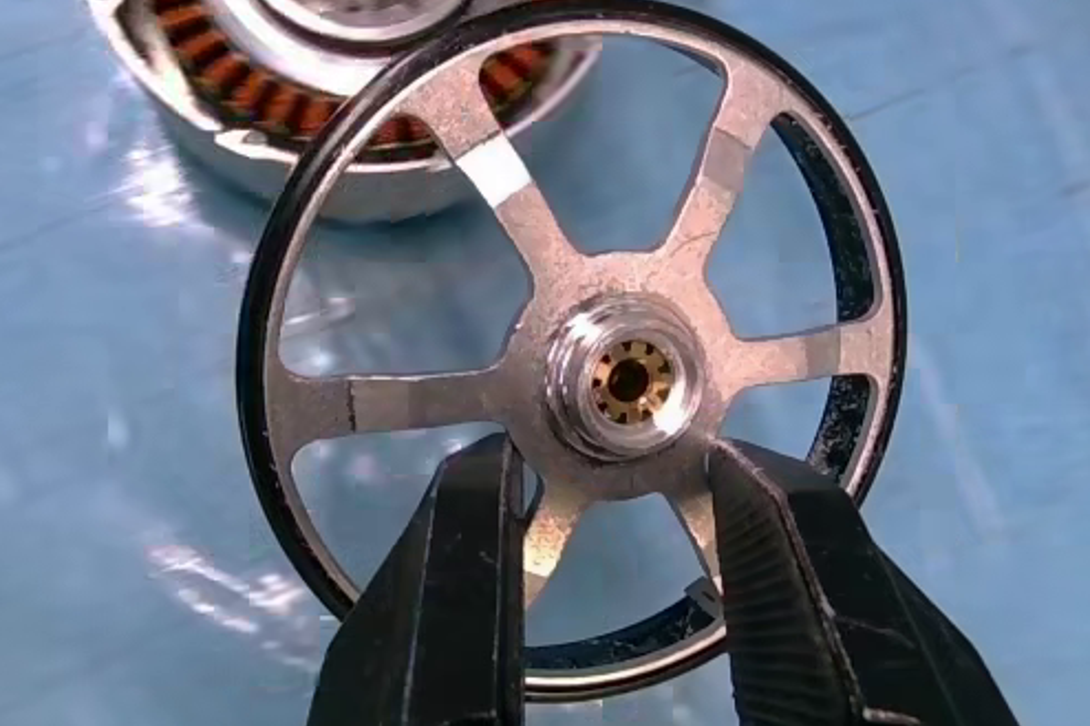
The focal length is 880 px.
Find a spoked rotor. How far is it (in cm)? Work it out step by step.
Pixel: (616, 378)
Edges: (241, 330), (899, 264)
Size in the image = sqrt((899 - 241)**2 + (330 - 264)**2) = 661 px
Real size ~ 7.7 cm
Distance from the camera = focal length * real size / size in the image = 880 * 7.7 / 661 = 10.3 cm
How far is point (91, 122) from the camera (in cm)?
16.6
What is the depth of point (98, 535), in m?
0.152
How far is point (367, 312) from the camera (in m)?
0.165
